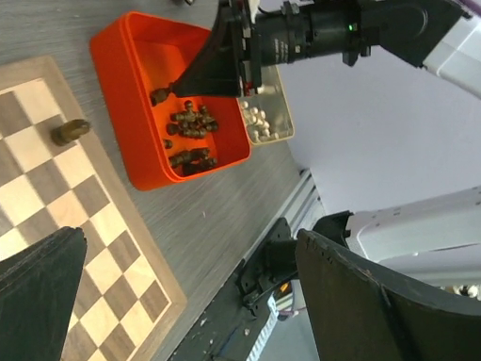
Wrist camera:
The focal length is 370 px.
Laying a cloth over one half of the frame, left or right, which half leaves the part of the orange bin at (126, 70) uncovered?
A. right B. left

A

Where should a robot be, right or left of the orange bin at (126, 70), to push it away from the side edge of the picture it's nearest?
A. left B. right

A

